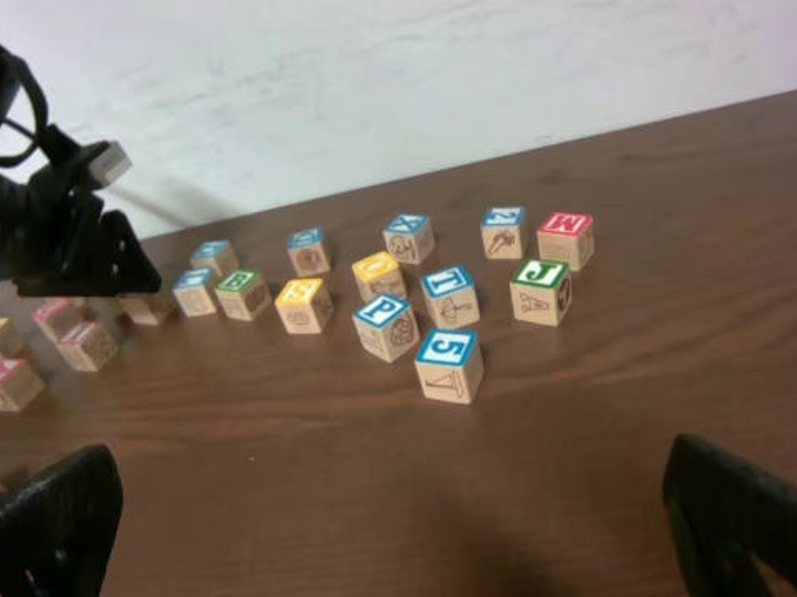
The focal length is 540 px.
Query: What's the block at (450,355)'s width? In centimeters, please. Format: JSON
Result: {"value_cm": 3.9}
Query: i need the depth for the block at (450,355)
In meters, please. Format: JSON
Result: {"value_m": 0.303}
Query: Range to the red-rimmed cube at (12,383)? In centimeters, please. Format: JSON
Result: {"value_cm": 41.5}
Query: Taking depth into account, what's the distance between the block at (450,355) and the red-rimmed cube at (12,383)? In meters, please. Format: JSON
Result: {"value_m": 0.346}
